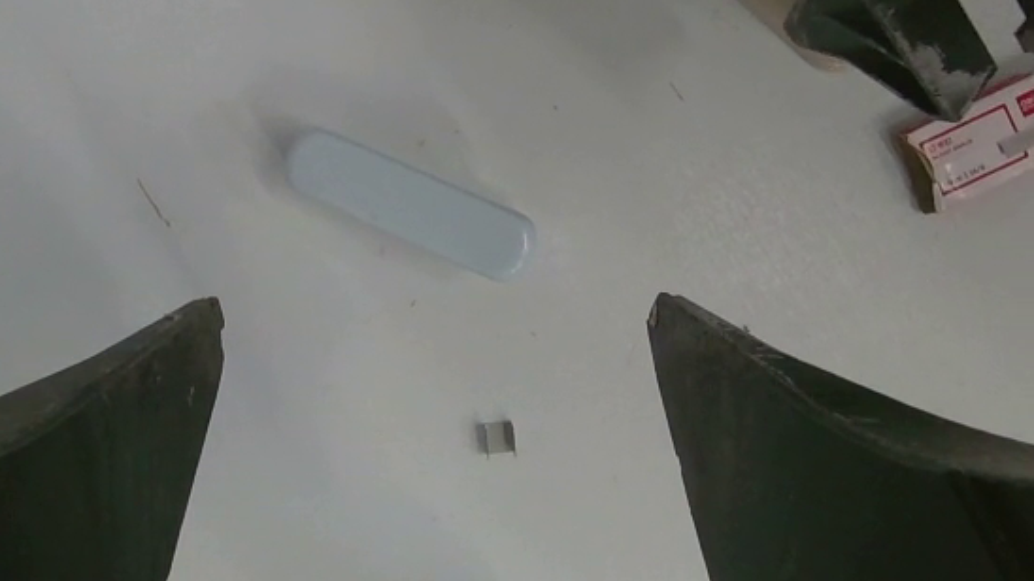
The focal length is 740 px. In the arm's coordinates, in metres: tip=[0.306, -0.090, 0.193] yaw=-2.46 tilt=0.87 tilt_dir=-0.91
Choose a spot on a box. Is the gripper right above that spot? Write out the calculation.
Box: at (957, 161)
Spot straight below the gripper: (430, 250)
Offset right in the image ≈ 0.236 m
Offset up in the image ≈ 0.035 m
Image right, in the arm's axes = (cos(yaw), sin(yaw)) = (cos(-2.46), sin(-2.46)) = (-0.777, -0.630)
Image up, in the arm's axes = (-sin(yaw), cos(yaw)) = (0.630, -0.777)
Move = offset right · image right + offset up · image up = 0.236 · (-0.777, -0.630) + 0.035 · (0.630, -0.777) = (-0.161, -0.176) m
New position = tip + move = (0.306, -0.090) + (-0.161, -0.176) = (0.145, -0.266) m
Length of the move = √((-0.161)² + (-0.176)²) = 0.239 m
Lined up (within 0.02 m)? 0.239 ≥ 0.02, so no
